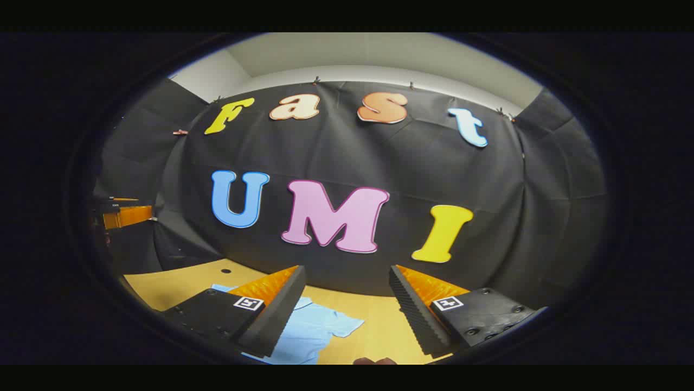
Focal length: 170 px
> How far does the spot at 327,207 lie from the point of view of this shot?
56.3 cm
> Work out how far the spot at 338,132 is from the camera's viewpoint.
51.0 cm
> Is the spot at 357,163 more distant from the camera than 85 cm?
No
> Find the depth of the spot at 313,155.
52.9 cm
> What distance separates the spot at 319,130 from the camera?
51.1 cm
